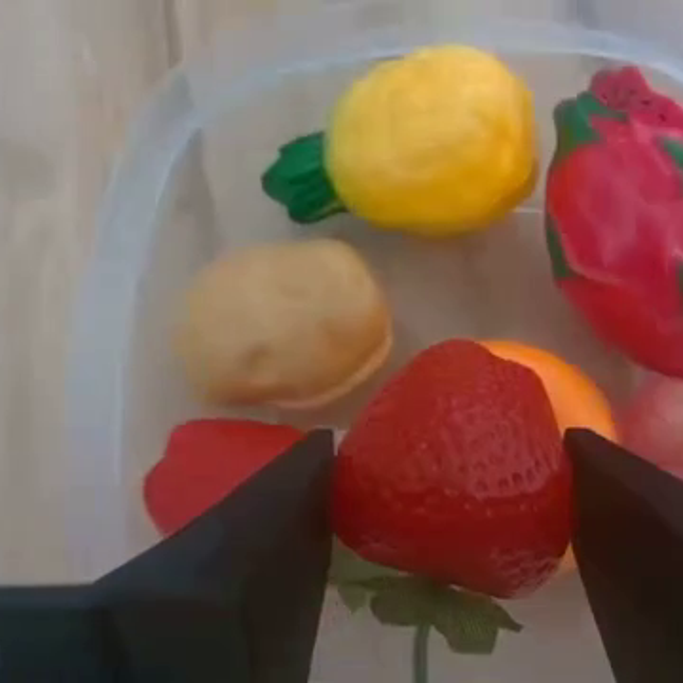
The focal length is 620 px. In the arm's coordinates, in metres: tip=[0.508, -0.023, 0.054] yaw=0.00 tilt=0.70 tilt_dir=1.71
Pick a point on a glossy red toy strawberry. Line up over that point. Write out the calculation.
Glossy red toy strawberry: pixel (452, 465)
Where the gripper would land: (452, 449)
Offset right in the image ~ 0.000 m
Offset up in the image ~ -0.006 m
Image right, in the arm's axes = (cos(yaw), sin(yaw)) = (cos(0.00), sin(0.00)) = (1.000, 0.000)
Image up, in the arm's axes = (-sin(yaw), cos(yaw)) = (0.000, 1.000)
Move = offset right * image right + offset up * image up = 0.000 * (1.000, 0.000) + (-0.006) * (0.000, 1.000) = (0.000, -0.006) m
New position = tip + move = (0.508, -0.023) + (0.000, -0.006) = (0.508, -0.029) m
Distance to move = sqrt(0.000**2 + (-0.006)**2) = 0.006 m
Lined up to begin with (within 0.02 m)? 0.006 < 0.02, so yes
